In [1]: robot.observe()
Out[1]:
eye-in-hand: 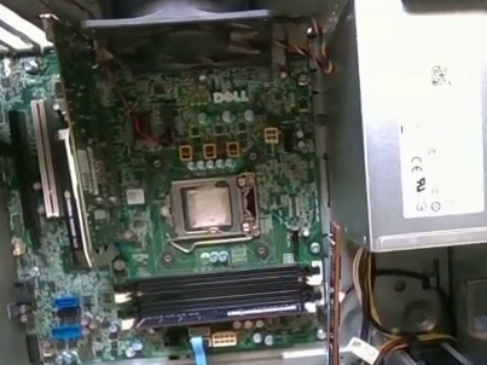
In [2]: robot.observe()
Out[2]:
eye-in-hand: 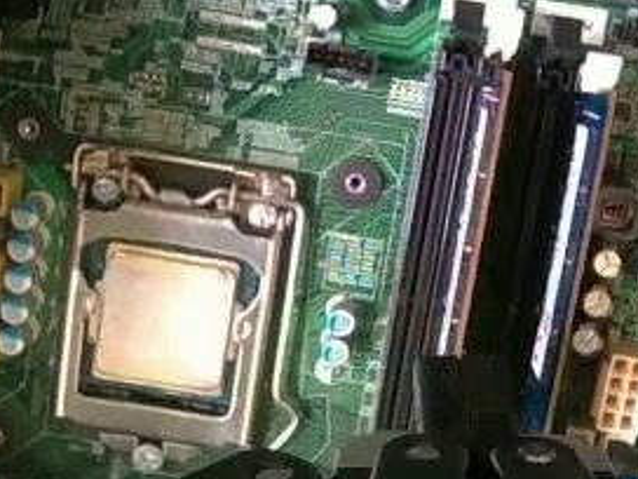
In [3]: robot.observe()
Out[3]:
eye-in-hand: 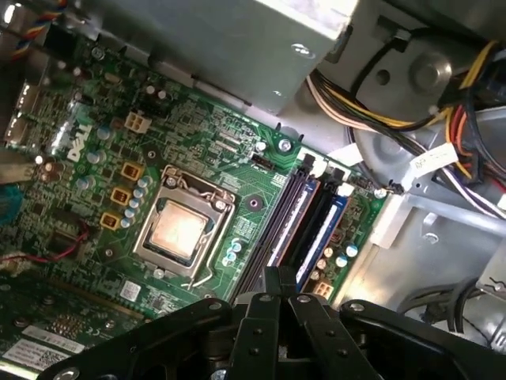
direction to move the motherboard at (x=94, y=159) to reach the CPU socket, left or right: right
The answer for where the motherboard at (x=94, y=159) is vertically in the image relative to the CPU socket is up.
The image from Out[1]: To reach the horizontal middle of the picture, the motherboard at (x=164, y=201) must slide right.
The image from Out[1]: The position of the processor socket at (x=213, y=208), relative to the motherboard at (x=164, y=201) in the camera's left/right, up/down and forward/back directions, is 0.038 m to the right, 0.006 m down and 0.001 m forward.
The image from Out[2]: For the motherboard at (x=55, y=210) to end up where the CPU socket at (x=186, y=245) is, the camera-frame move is 0.031 m to the right, 0.008 m down and 0.002 m back.
